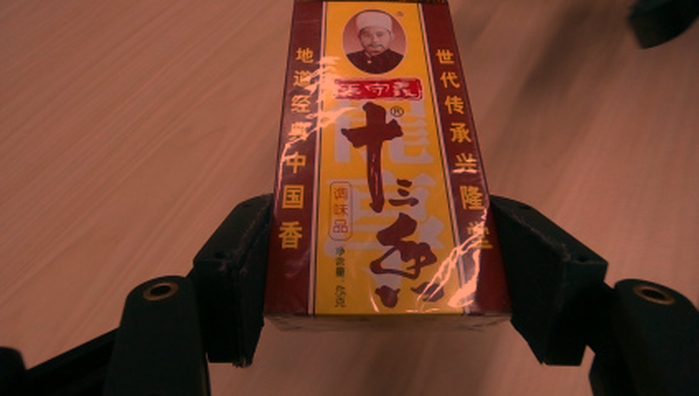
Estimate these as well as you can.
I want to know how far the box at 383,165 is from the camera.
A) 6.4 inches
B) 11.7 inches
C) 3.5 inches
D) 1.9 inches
C

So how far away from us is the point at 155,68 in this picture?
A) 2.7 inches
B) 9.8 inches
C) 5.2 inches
B

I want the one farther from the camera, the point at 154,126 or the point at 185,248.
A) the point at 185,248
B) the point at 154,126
B

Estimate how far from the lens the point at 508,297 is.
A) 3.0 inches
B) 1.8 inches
A

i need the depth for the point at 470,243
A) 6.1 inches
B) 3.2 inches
B

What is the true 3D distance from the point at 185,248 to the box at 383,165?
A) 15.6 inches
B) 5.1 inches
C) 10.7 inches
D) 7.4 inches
B

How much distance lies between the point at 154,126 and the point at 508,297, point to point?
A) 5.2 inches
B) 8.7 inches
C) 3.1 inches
B

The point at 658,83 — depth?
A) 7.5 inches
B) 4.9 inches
A

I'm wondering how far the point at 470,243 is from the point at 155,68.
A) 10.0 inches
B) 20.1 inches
A

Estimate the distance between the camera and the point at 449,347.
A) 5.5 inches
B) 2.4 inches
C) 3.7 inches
A

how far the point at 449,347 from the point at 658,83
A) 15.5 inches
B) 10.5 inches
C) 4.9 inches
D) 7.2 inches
D

